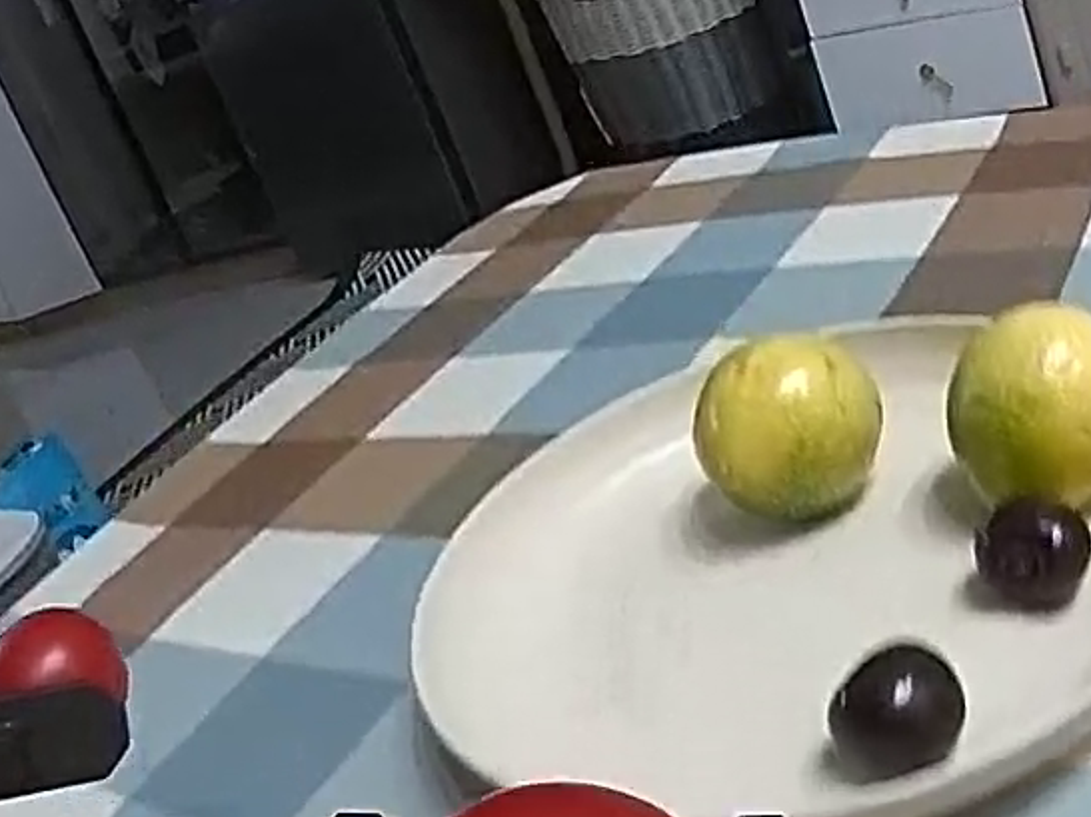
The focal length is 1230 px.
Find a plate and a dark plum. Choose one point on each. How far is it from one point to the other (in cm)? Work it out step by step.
Plate: at (614, 628), depth: about 31.7 cm
Dark plum: at (902, 702), depth: about 22.9 cm
Offset in the image plane: about 5.2 cm
Depth offset = 31.7 - 22.9 = 8.8 cm
Total distance = sqrt(offset in the image plane^2 + depth offset^2) = sqrt(5.2^2 + 8.8^2) = 10.2 cm
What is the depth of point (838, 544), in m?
0.312
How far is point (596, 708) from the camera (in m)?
0.294
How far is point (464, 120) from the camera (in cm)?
217.1
